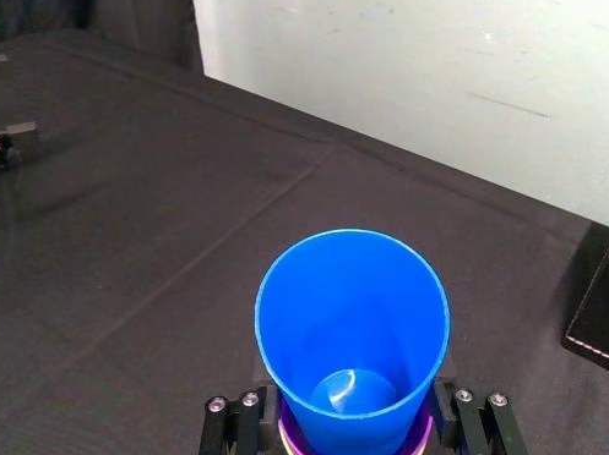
deeper object, the blue cup located at x=353, y=324 vs point x=136, y=349 - point x=136, y=349
point x=444, y=155 distance from lens - 794 mm
measured depth of point x=295, y=221 - 426 mm
larger camera distance point x=353, y=296 or point x=55, y=44 - point x=55, y=44
Euclidean the blue cup located at x=353, y=324–point x=136, y=349 - 199 mm
